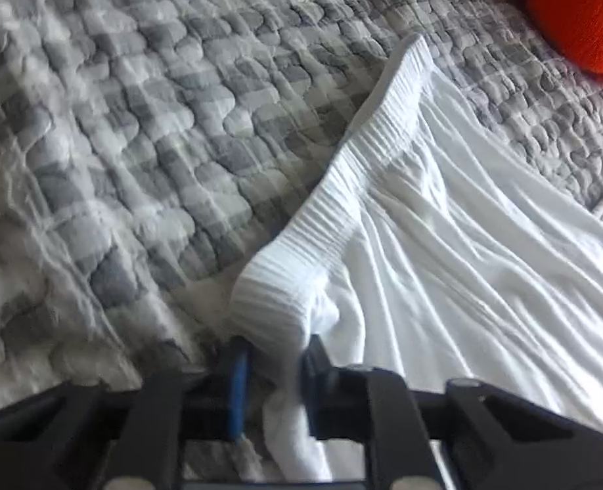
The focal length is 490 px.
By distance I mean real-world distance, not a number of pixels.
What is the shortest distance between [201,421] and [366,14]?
28.0cm

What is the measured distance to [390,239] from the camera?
207 millimetres

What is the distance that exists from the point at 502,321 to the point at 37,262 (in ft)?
0.64

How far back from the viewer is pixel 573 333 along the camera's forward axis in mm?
235

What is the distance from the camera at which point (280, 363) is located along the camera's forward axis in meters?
0.14

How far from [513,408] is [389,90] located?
19.0 centimetres

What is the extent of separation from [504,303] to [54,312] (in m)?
0.19

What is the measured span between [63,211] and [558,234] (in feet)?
0.88

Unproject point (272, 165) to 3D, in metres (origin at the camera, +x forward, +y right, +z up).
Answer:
(0.209, -0.012, 0.034)

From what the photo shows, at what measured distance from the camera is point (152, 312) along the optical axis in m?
0.14

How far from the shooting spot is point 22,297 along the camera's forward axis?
12.7 cm

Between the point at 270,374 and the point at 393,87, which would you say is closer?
the point at 270,374

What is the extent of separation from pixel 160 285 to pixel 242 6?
16.4 centimetres

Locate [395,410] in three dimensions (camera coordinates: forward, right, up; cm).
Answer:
(8.5, 1.7, -3.0)

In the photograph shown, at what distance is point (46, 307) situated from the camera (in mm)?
129

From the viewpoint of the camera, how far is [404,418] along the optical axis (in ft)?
0.27

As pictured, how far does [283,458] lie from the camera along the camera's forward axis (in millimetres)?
134

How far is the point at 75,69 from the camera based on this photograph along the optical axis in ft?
0.59

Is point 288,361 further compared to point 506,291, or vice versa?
point 506,291

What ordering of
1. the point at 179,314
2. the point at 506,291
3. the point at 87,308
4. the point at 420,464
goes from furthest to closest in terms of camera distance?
1. the point at 506,291
2. the point at 179,314
3. the point at 87,308
4. the point at 420,464

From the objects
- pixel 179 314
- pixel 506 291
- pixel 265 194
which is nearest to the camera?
pixel 179 314

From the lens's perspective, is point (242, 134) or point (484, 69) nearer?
point (242, 134)

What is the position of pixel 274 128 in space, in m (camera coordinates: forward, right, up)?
(0.216, -0.012, 0.052)
